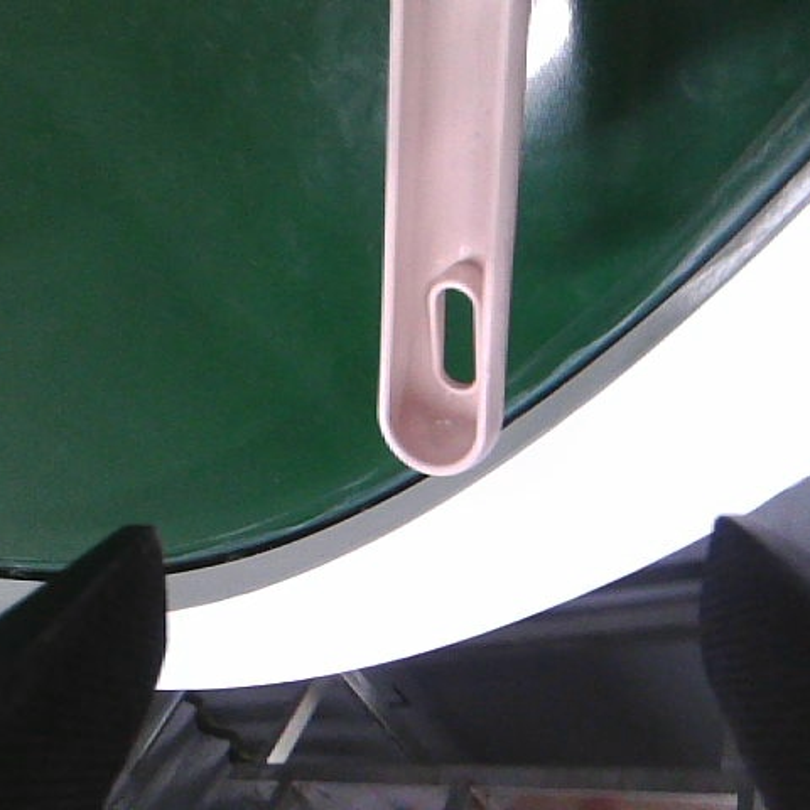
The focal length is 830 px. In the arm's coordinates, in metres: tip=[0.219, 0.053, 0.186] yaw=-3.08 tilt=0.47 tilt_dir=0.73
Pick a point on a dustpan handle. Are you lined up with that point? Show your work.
Dustpan handle: pixel (456, 253)
Going straight down, the gripper lands at: (644, 146)
Offset right in the picture: about -0.031 m
Offset up in the picture: about -0.006 m
Picture right, in the arm's axes = (cos(yaw), sin(yaw)) = (cos(-3.08), sin(-3.08)) = (-0.998, -0.062)
Picture up, in the arm's axes = (-sin(yaw), cos(yaw)) = (0.062, -0.998)
Move = offset right * picture right + offset up * picture up = -0.031 * (-0.998, -0.062) + (-0.006) * (0.062, -0.998) = (0.031, 0.008) m
Target = tip + move = (0.219, 0.053) + (0.031, 0.008) = (0.250, 0.061) m
Distance to move = sqrt(0.031^2 + 0.008^2) = 0.032 m
Lined up (within 0.02 m)? 0.032 >= 0.02, so no
